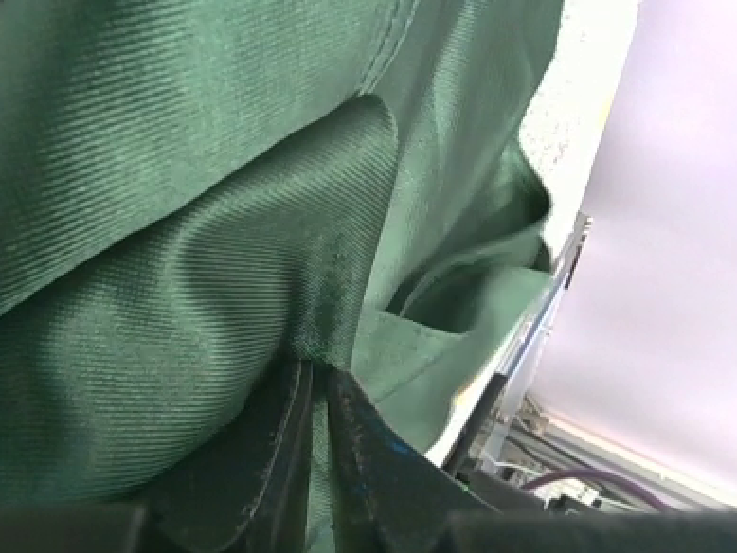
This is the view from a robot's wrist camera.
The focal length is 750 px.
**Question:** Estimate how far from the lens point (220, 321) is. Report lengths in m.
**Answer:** around 0.118 m

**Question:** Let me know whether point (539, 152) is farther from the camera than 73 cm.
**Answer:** no

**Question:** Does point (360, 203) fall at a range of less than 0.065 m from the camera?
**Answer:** no

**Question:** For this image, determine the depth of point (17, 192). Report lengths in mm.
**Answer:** around 77 mm

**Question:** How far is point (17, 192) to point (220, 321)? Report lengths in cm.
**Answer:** around 4.7 cm

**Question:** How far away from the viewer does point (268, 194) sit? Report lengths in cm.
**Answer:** around 12.0 cm

